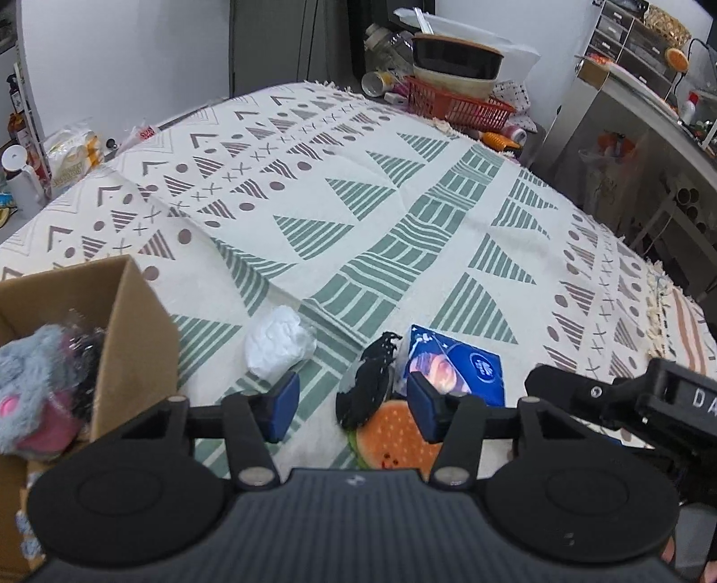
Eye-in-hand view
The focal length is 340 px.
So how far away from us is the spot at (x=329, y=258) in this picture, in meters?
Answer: 0.288m
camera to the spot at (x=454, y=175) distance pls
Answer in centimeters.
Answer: 40.1cm
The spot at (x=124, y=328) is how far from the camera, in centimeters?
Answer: 13.6cm
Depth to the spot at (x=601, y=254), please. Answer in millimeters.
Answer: 354mm
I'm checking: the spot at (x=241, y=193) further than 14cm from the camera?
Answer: yes
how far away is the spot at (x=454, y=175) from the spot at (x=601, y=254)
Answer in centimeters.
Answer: 22.9cm
